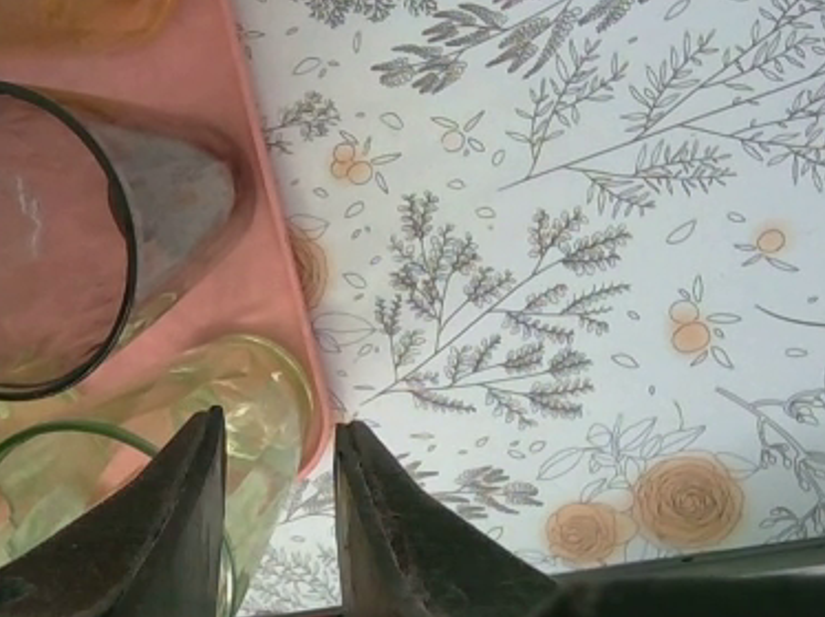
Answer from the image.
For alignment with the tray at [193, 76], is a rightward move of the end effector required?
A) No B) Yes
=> A
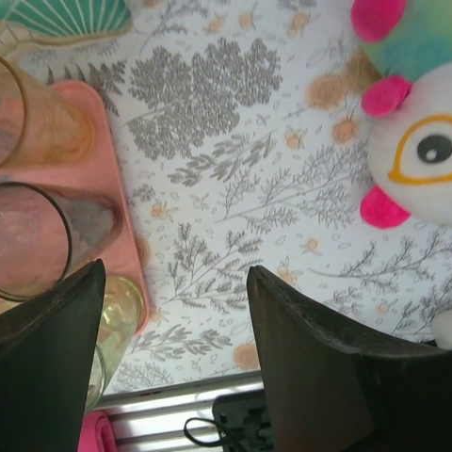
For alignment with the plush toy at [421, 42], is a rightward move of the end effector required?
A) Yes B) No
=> A
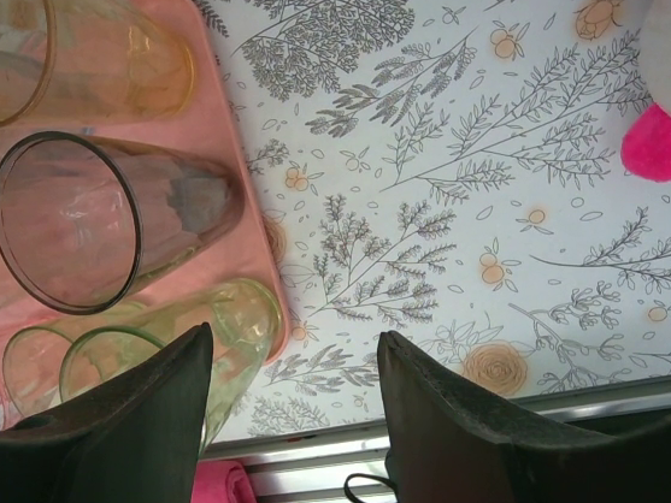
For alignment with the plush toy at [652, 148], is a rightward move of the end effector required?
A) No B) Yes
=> B
